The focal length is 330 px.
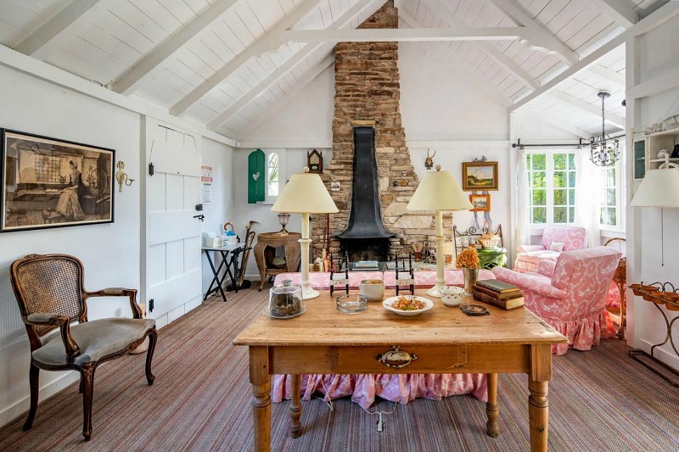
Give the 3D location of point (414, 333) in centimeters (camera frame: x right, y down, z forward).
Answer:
(30, 44, 132)

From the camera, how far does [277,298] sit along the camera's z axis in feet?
5.07

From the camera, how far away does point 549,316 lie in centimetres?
292

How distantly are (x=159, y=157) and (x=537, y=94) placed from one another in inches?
196

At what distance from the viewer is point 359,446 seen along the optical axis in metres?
1.78

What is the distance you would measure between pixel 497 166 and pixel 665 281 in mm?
3339

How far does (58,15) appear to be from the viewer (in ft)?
6.80

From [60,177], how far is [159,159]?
45.0 inches

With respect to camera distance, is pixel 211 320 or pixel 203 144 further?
pixel 203 144

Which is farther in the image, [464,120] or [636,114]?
[464,120]

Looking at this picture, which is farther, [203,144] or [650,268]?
[203,144]

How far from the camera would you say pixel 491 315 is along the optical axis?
1.52 metres

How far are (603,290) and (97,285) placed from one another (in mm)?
4364

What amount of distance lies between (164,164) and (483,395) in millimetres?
3620

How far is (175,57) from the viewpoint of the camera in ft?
9.76

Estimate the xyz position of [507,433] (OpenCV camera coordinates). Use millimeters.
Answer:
(956, 1180, 1855)

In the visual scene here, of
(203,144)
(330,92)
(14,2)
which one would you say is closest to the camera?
(14,2)

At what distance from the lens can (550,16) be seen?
343cm

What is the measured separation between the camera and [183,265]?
400 centimetres

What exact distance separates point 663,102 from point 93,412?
470 centimetres

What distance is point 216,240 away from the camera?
458 centimetres

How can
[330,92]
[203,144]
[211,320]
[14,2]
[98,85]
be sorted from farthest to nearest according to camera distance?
[330,92]
[203,144]
[211,320]
[98,85]
[14,2]

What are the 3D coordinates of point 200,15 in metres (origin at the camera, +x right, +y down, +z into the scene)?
(-1.20, -1.83, 2.84)
